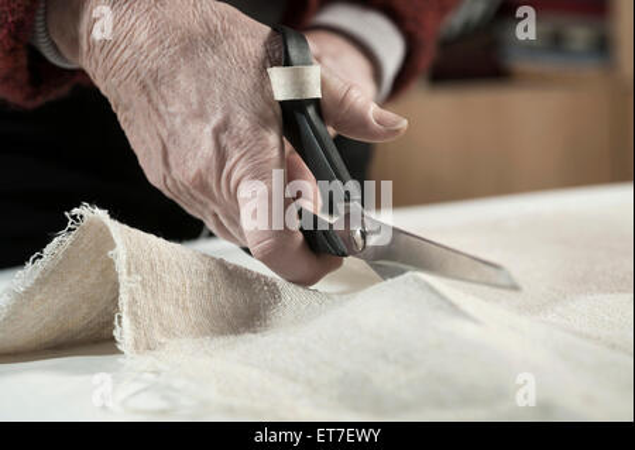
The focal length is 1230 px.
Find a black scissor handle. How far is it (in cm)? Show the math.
Location: (312, 141)
Edge pixels: (289, 28), (335, 254)
Span in pixels = sqrt((335 - 289)^2 + (254 - 28)^2) = 231 px
Physical span ≈ 10.9 cm
Depth = focal length * physical span / span in pixels = 1230 * 10.9 / 231 = 58.0 cm
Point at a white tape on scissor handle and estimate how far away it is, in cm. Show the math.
Location: (297, 82)
Edge pixels: (271, 82), (321, 82)
Span in pixels = 321 - 271 = 50 px
Physical span ≈ 2.3 cm
Depth = focal length * physical span / span in pixels = 1230 * 2.3 / 50 = 56.6 cm
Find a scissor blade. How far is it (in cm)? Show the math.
Location: (432, 260)
Edge pixels: (367, 247), (517, 284)
Span in pixels = sqrt((517 - 367)^2 + (284 - 247)^2) = 154 px
Physical span ≈ 6.8 cm
Depth = focal length * physical span / span in pixels = 1230 * 6.8 / 154 = 54.3 cm
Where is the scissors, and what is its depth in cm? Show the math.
Location: (352, 212)
Edge pixels: (275, 28), (507, 288)
Span in pixels = sqrt((507 - 275)^2 + (288 - 28)^2) = 348 px
Physical span ≈ 16.1 cm
Depth = focal length * physical span / span in pixels = 1230 * 16.1 / 348 = 56.9 cm
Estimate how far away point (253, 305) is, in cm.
58.2
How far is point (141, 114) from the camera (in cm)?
62.7
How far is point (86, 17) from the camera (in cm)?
63.0
